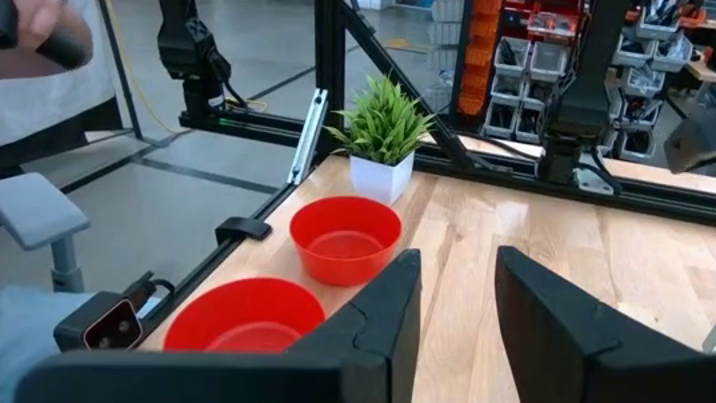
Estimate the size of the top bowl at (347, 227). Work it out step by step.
Real span ≈ 11.2 cm
Opposite edges: (295, 241), (398, 241)
Apparent span = 398 − 295 = 103 px
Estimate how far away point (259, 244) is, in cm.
49.2
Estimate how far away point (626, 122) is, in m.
2.018
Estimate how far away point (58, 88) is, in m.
1.947
